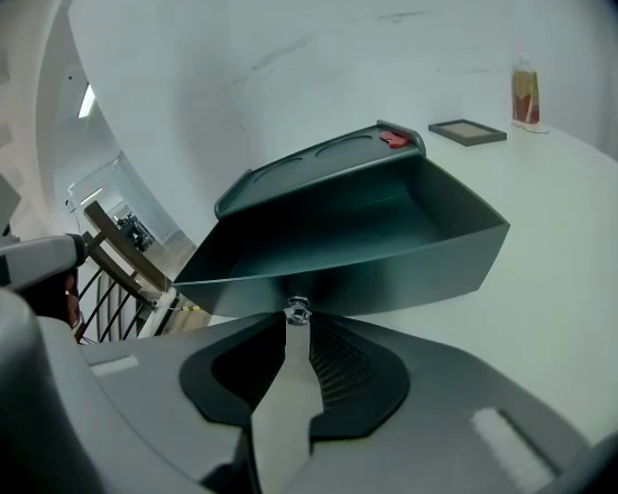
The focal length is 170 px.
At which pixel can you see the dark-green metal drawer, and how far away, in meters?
(412,253), 0.096 meters

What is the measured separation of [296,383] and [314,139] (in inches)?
18.21

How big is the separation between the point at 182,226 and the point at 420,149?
0.869m

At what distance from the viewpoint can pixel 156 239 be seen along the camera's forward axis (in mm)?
3622

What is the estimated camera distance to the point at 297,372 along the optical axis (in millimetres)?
117

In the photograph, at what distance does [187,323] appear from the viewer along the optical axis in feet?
4.162

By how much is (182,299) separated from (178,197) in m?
1.470

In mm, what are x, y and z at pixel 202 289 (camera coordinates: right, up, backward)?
(-95, -40, -135)

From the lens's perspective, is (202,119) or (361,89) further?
(202,119)

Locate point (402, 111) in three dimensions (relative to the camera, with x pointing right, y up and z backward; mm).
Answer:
(225, 314, -302)

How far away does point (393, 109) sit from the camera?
0.303m

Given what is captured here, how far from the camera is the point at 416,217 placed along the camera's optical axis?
160 mm

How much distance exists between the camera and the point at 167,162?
44.2 centimetres

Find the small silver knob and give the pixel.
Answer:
(296,311)

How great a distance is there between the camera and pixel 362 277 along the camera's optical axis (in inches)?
4.28

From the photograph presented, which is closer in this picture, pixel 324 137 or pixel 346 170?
pixel 346 170

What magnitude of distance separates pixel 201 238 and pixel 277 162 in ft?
2.068

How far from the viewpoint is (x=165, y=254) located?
287.6 centimetres

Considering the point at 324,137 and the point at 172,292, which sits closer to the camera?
the point at 324,137
